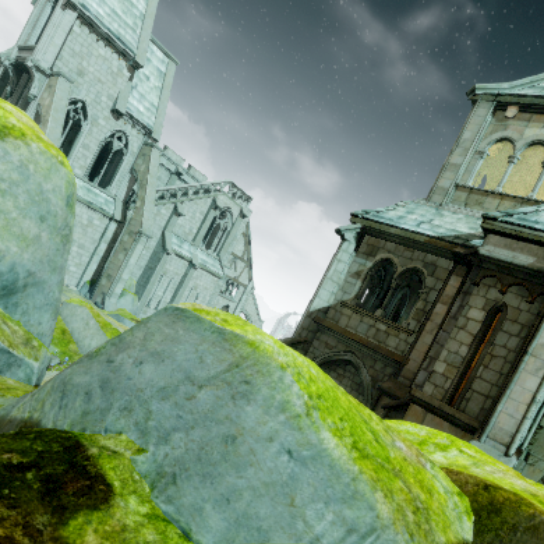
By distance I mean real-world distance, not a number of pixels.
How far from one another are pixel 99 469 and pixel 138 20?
35964mm

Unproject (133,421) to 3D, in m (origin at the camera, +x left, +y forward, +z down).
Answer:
(0.69, 2.16, 0.75)

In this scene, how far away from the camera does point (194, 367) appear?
2243 mm

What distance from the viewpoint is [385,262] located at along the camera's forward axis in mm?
14091

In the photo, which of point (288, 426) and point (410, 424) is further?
point (410, 424)

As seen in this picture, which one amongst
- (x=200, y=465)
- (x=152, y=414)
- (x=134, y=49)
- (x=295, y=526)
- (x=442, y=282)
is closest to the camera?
(x=295, y=526)

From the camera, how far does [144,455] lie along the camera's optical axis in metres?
2.02

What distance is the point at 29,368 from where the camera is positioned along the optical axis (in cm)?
331

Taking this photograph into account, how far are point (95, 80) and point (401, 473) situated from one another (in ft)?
110

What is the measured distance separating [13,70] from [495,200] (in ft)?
100.0

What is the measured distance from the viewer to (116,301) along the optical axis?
99.6 ft

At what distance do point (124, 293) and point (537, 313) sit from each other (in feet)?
89.6

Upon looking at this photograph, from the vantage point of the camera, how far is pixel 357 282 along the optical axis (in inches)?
562

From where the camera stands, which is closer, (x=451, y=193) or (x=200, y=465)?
(x=200, y=465)

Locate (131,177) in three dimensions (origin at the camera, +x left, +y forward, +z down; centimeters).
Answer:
(1006, 3373, -651)

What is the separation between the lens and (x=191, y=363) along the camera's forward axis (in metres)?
2.26

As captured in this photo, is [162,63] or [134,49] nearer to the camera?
[134,49]

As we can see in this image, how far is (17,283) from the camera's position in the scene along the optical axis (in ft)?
13.3

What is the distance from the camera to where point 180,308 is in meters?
2.57

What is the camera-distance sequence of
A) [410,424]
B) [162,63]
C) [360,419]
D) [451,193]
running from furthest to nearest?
[162,63], [451,193], [410,424], [360,419]

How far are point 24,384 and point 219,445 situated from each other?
6.66 ft

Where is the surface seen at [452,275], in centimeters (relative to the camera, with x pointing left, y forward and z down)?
(-505, 1236, 17)

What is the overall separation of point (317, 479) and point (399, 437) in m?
0.93
